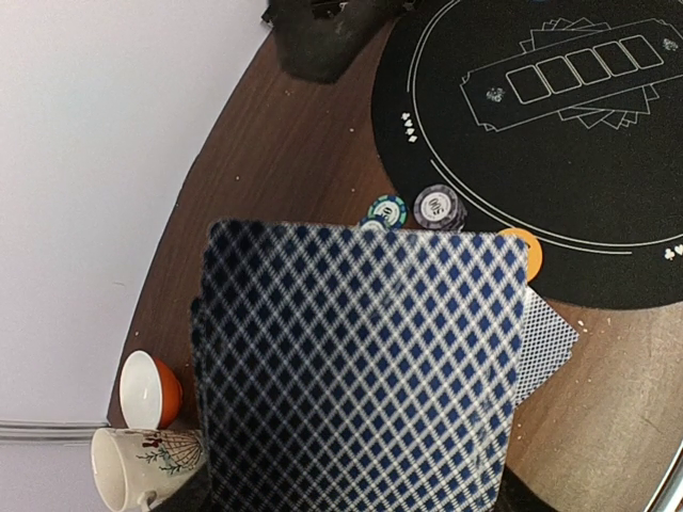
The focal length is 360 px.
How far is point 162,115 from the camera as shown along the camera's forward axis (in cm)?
48.0

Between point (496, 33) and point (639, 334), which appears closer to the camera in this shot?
point (639, 334)

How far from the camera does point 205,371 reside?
0.205 ft

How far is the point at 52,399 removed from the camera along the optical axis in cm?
45.2

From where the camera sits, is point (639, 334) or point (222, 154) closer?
point (639, 334)

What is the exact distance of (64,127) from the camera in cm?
36.3

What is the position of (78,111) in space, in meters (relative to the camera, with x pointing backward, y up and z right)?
(-0.370, 0.217, -0.383)

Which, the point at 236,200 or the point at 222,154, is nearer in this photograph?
the point at 236,200

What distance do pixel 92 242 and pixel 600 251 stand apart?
0.642m

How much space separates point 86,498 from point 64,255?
39.5cm

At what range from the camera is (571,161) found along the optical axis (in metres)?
0.265

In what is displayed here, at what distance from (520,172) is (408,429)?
0.946 ft

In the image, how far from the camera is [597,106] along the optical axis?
0.260 m

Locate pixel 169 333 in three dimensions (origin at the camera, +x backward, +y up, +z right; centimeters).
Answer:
(-47.1, -9.7, -26.6)

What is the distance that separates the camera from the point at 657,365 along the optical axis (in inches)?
7.84

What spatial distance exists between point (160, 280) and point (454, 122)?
0.474 metres

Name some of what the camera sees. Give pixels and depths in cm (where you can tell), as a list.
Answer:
- mug (139, 464): 27.1 cm
- orange bowl (152, 389)
- orange disc (535, 254)

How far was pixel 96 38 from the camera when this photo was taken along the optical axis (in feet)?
1.128
